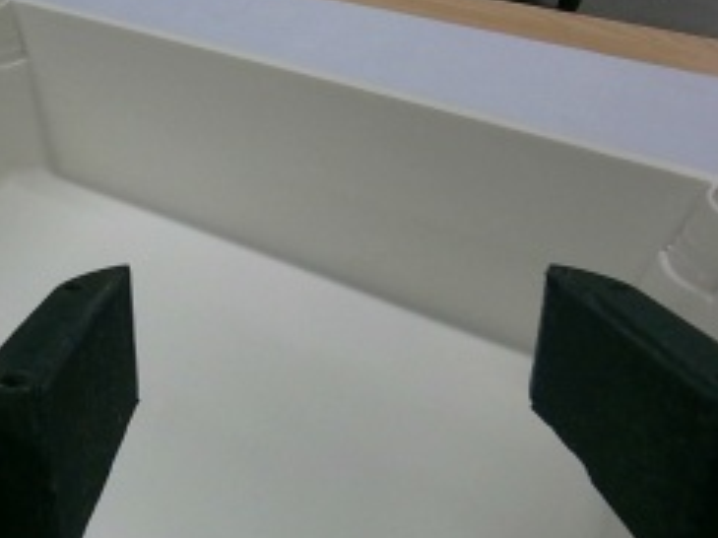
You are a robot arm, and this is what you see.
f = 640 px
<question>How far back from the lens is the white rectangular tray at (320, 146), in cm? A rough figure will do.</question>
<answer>~23 cm.</answer>
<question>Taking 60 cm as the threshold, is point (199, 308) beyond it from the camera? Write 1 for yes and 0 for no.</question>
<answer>0</answer>
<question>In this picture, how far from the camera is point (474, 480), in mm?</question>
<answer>~201 mm.</answer>
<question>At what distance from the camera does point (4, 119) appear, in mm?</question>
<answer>~266 mm.</answer>
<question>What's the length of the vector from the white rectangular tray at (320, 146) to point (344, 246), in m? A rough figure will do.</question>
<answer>~0.04 m.</answer>
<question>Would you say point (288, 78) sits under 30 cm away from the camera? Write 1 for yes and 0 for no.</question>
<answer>1</answer>
